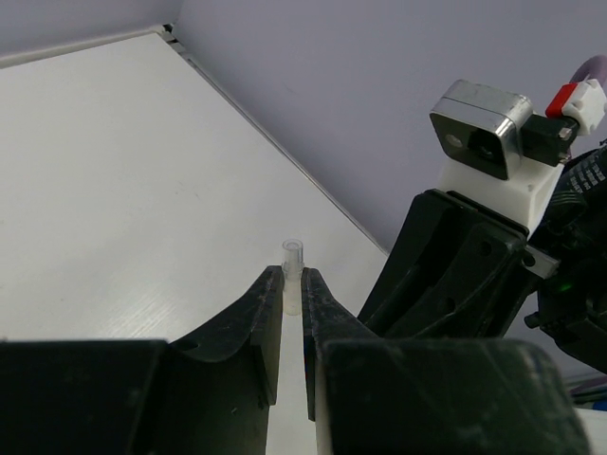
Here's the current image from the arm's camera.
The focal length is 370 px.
**From this vantage point, how far off is pixel (479,136)?
a. 17.7 cm
b. 32.1 cm**
a

**Please verify whether the lens is less than 30 cm from pixel (517,214).
a. Yes
b. No**
a

**Work out which of pixel (304,121) and pixel (371,27) is closer to the camera.
a. pixel (304,121)
b. pixel (371,27)**
b

**Say the depth of pixel (589,109).
a. 16.3 cm
b. 31.8 cm**
a

**Checking: how far is pixel (373,70) from my camera right now?
a. 227.3 cm
b. 59.8 cm
c. 93.3 cm
d. 145.7 cm**
b

**From this vantage point, how far off is pixel (584,164)?
a. 14.8 cm
b. 21.5 cm
c. 31.2 cm**
b

